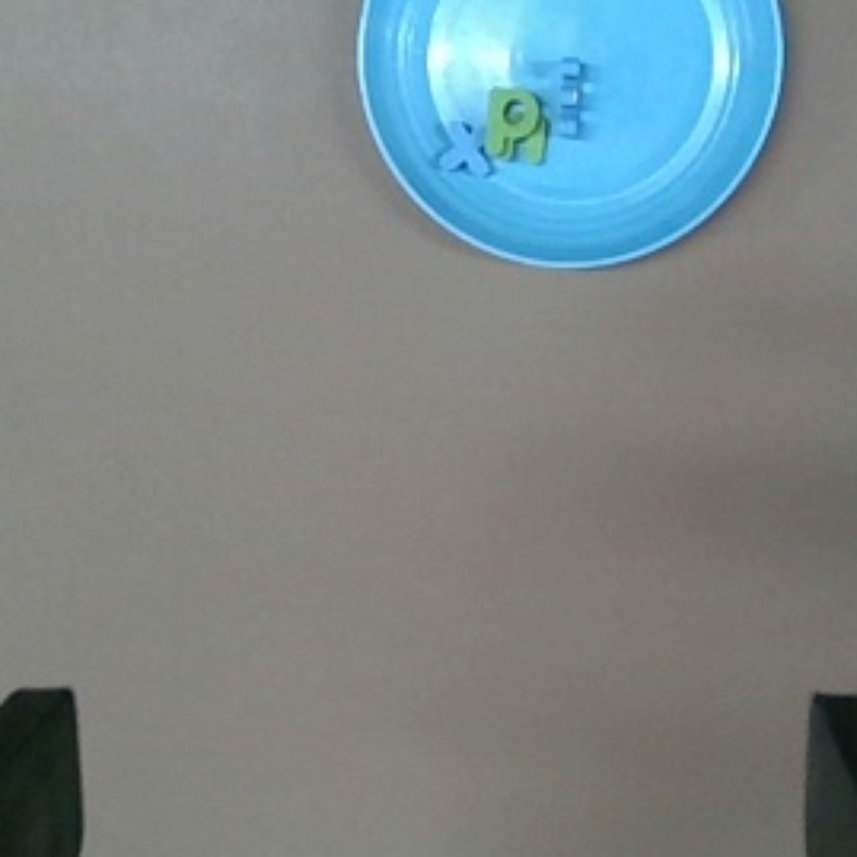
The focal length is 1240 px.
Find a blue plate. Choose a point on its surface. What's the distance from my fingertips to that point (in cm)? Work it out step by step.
Where the fingertips would meet: pixel (442, 764), depth ≈ 16.4 cm
Blue plate: pixel (568, 14), depth ≈ 59.4 cm
Ahead = object depth - fingertip depth = 59.4 - 16.4 = 43.0 cm
Right of the fingertips ≈ 3.4 cm
Down from the fingertips ≈ -19.8 cm
Distance = √(ahead² + right² + down²) = √(43.0² + 3.4² + (-19.8)²) = 47.5 cm
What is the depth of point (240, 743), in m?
0.648
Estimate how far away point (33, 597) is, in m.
0.641
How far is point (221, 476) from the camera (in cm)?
63.1
